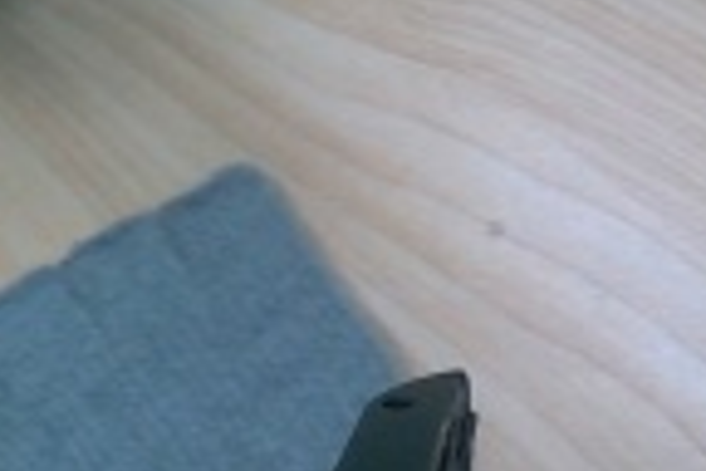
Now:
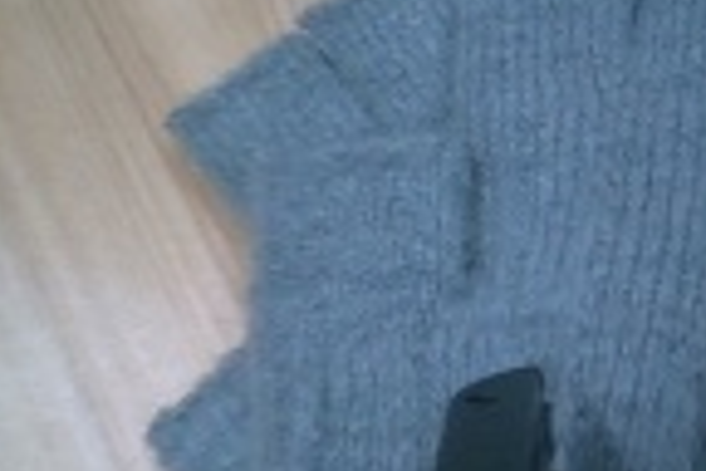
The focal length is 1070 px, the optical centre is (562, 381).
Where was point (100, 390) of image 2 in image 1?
out of view
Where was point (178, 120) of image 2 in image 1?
out of view
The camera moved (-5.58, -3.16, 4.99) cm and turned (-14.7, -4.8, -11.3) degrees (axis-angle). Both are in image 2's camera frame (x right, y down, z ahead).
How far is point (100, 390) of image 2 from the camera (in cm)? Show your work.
In image 1: out of view, so can't triangulate
Depth ~ 15.5 cm
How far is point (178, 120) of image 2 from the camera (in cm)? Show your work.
In image 1: out of view, so can't triangulate
Depth ~ 15.7 cm
